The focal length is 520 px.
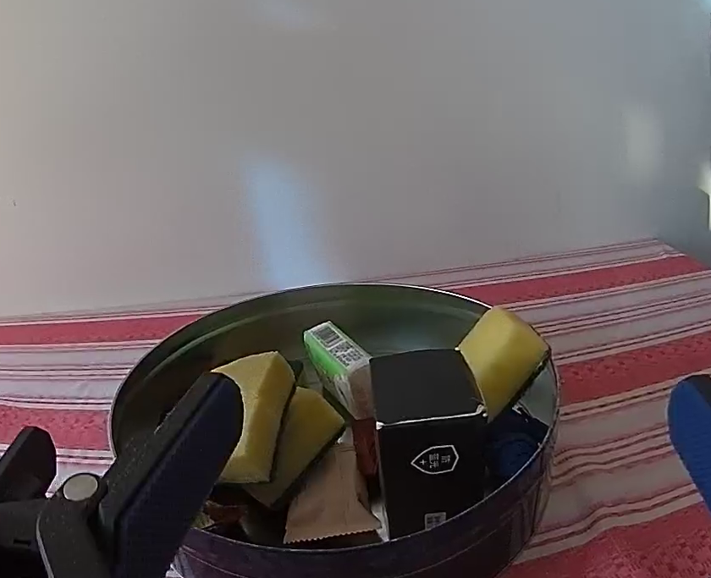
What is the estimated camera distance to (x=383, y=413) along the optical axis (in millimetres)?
201

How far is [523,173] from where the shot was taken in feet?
1.811

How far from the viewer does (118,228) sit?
1.731 feet

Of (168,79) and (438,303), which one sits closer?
(438,303)

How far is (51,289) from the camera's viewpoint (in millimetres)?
549

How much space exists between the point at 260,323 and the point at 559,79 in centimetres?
41.0

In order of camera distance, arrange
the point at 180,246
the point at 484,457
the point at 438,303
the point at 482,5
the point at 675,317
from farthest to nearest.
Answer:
the point at 180,246 > the point at 482,5 > the point at 675,317 > the point at 438,303 > the point at 484,457

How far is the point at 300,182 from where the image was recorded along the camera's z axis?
1.737 ft

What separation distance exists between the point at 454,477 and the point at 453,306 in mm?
159

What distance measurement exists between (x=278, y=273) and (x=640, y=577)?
18.18 inches

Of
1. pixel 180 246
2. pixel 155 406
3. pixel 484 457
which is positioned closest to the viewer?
pixel 484 457

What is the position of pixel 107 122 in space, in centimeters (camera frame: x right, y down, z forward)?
(-26.5, -16.0, 47.9)

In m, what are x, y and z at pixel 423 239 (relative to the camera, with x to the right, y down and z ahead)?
(0.075, -0.055, 0.572)

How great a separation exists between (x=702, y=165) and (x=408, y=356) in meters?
0.583

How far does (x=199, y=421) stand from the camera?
99mm

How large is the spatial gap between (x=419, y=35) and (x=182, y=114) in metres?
0.253

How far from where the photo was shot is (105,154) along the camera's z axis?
0.493 m

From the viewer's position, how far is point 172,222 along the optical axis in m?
0.532

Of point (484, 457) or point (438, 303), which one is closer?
point (484, 457)

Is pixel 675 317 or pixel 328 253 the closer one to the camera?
pixel 675 317

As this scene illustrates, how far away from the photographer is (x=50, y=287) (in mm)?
547

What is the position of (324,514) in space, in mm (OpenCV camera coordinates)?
(-18, 105, 229)

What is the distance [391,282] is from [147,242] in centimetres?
27.6
